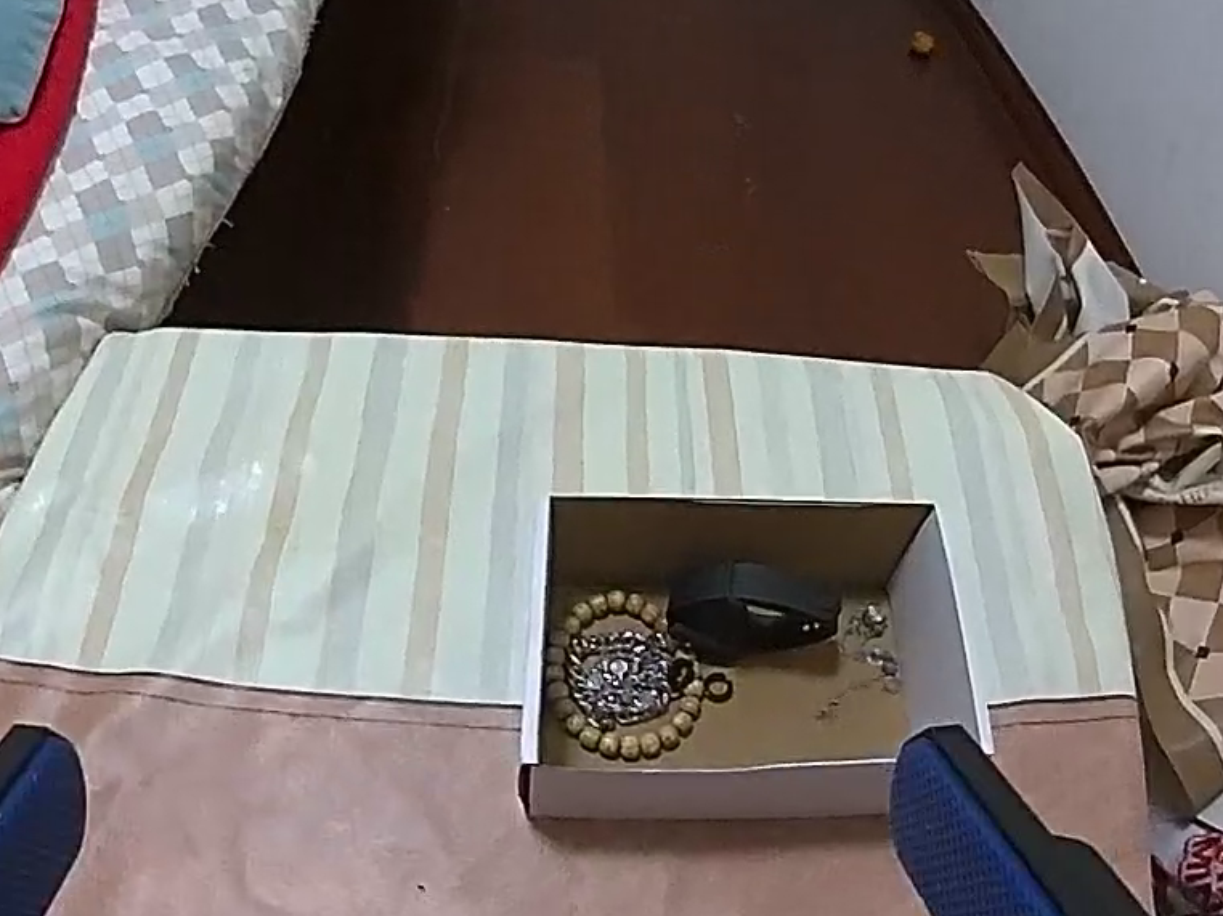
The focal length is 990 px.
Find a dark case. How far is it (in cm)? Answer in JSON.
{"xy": [753, 610], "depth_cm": 41.8}
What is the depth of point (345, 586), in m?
0.471
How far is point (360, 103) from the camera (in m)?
1.524
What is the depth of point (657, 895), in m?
0.373
